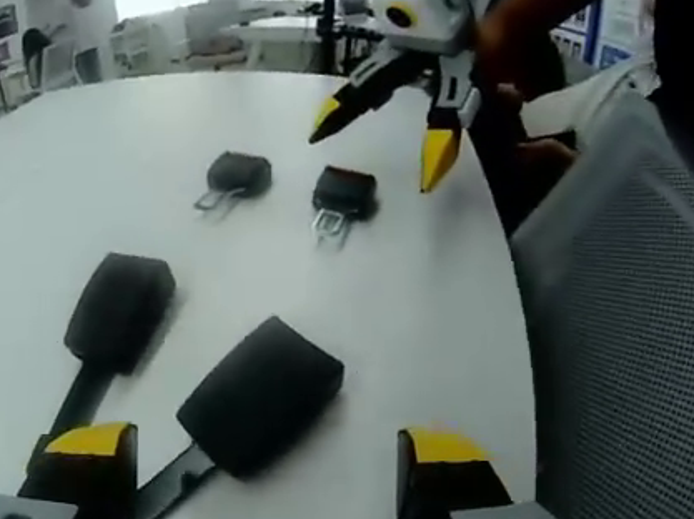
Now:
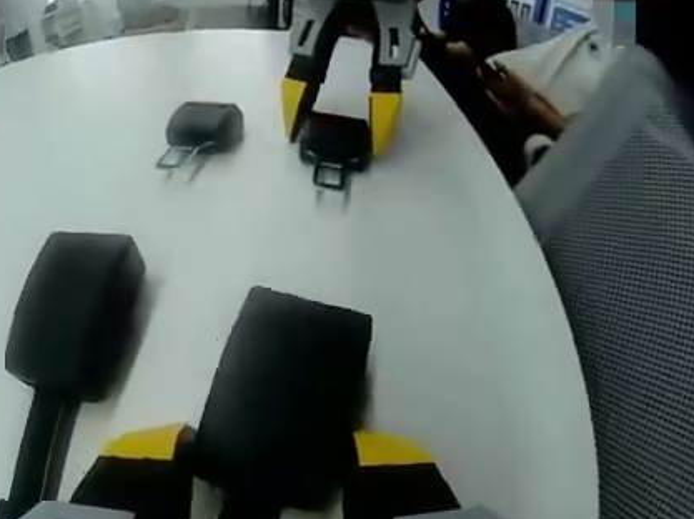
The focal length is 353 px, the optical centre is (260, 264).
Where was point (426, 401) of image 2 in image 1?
[372, 412]
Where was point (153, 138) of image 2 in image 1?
[197, 173]
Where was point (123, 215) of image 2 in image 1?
[164, 242]
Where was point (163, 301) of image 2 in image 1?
[185, 313]
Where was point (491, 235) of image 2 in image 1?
[474, 281]
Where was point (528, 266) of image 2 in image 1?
[504, 311]
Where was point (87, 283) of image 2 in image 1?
[129, 294]
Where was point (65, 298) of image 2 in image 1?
[113, 302]
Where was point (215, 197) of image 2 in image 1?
[239, 236]
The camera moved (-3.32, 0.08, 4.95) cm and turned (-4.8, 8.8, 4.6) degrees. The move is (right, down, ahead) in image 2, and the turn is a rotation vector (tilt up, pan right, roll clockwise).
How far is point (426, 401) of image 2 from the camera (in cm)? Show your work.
In image 1: (372, 412)
Lens distortion: too large to triangulate
Depth by eye ≈ 13.0 cm
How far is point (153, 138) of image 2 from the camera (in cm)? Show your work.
In image 1: (197, 173)
Lens distortion: too large to triangulate
Depth by eye ≈ 27.5 cm
